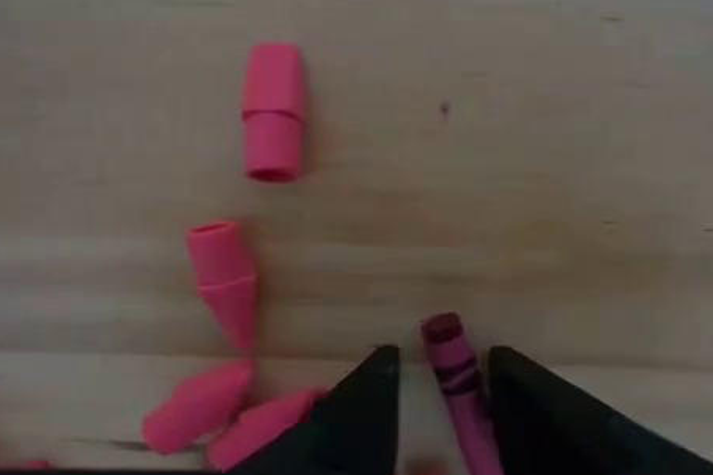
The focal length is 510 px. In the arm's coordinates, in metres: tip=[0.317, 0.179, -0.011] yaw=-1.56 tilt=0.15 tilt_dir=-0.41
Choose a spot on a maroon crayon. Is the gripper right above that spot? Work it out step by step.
Maroon crayon: at (465, 428)
Spot straight below the gripper: (448, 371)
Gap right in the image ≈ 0.001 m
Gap up in the image ≈ -0.007 m
Image right, in the arm's axes = (cos(yaw), sin(yaw)) = (cos(-1.56), sin(-1.56)) = (0.011, -1.000)
Image up, in the arm's axes = (-sin(yaw), cos(yaw)) = (1.000, 0.011)
Move = gap right × image right + gap up × image up = 0.001 × (0.011, -1.000) + (-0.007) × (1.000, 0.011) = (-0.007, -0.001) m
New position = tip + move = (0.317, 0.179) + (-0.007, -0.001) = (0.310, 0.178) m
Distance to move = √((-0.007)² + (-0.001)²) = 0.007 m
Lined up (within 0.02 m)? 0.007 < 0.02, so yes
